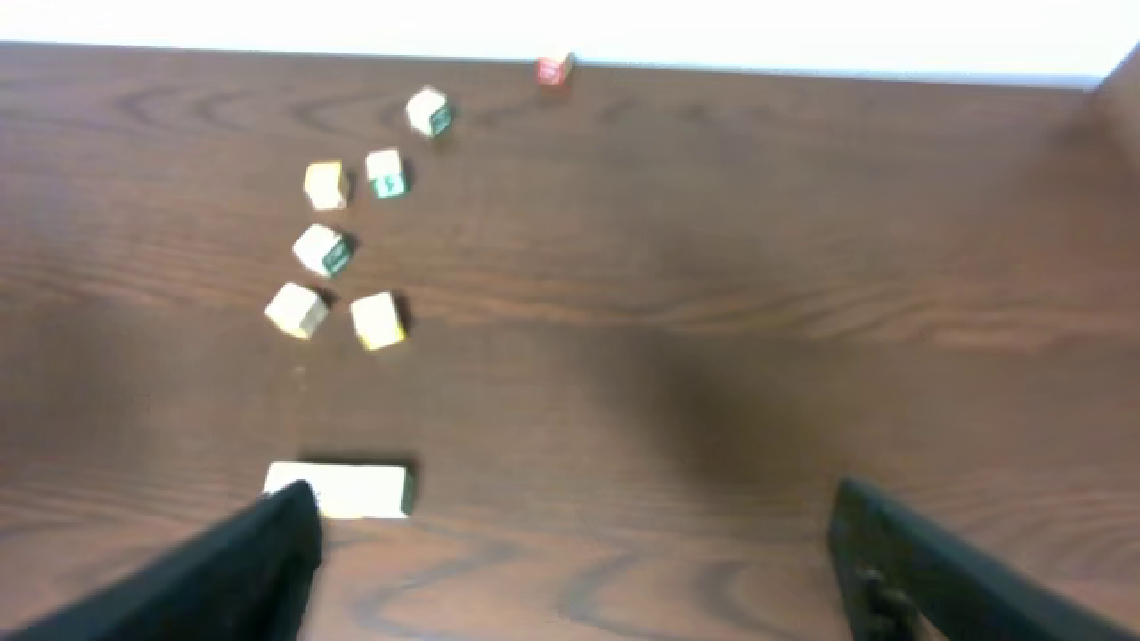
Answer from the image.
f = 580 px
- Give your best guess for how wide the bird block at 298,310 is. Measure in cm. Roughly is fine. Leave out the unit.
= 4
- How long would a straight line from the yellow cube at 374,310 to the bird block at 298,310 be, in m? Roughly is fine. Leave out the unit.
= 0.06
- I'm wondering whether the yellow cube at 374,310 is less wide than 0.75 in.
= No.
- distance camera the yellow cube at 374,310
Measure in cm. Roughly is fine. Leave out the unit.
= 46
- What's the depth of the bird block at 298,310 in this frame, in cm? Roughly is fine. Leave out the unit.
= 46
